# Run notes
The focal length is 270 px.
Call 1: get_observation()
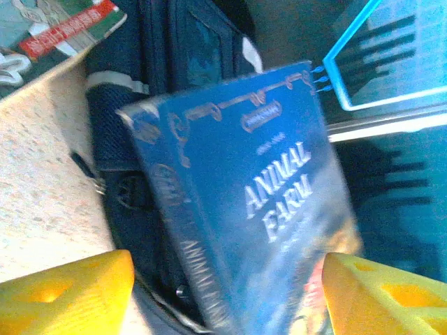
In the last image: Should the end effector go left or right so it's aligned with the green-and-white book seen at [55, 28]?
left
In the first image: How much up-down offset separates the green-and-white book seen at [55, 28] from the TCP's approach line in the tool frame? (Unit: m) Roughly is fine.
0.07 m up
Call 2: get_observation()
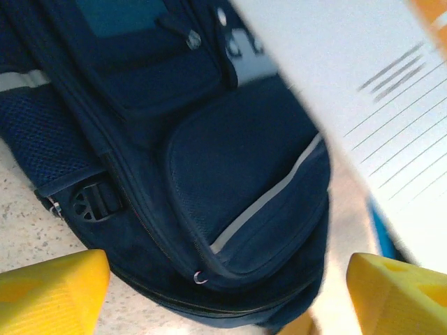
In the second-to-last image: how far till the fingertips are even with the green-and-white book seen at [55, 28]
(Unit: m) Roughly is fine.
about 0.16 m
